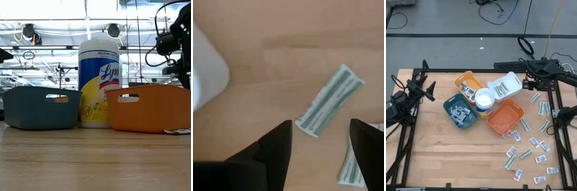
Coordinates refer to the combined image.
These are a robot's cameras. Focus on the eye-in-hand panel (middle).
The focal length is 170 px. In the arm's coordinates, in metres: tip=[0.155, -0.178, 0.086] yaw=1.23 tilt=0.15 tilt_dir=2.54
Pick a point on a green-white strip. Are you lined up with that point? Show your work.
Green-white strip: pixel (330, 101)
Where the gripper would land: (310, 95)
Error right in the picture ≈ 0.022 m
Error up in the picture ≈ -0.006 m
Picture right, in the arm's axes = (cos(yaw), sin(yaw)) = (cos(1.23), sin(1.23)) = (0.334, 0.942)
Picture up, in the arm's axes = (-sin(yaw), cos(yaw)) = (-0.942, 0.334)
Move = error right × picture right + error up × picture up = 0.022 × (0.334, 0.942) + (-0.006) × (-0.942, 0.334) = (0.013, 0.019) m
Target = tip + move = (0.155, -0.178) + (0.013, 0.019) = (0.168, -0.159) m
Length of the move = √(0.013² + 0.019²) = 0.023 m
Lined up (within 0.02 m)? 0.023 ≥ 0.02, so no
